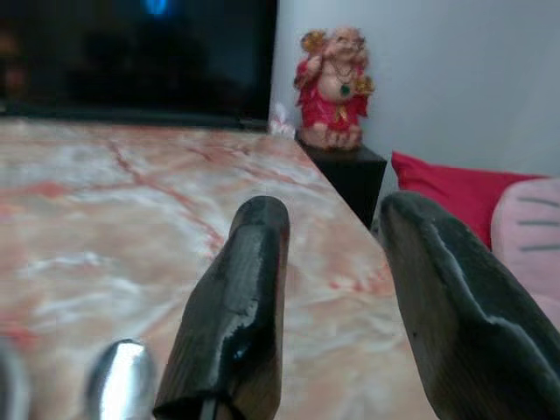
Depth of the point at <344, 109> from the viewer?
About 138.2 centimetres.
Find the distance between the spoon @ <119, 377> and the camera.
About 20.5 centimetres.
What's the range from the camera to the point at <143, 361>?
About 21.8 centimetres.
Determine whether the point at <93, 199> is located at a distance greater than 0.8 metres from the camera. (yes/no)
No.
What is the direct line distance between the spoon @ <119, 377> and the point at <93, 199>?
About 30.7 centimetres.
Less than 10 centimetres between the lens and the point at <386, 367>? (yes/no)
No.
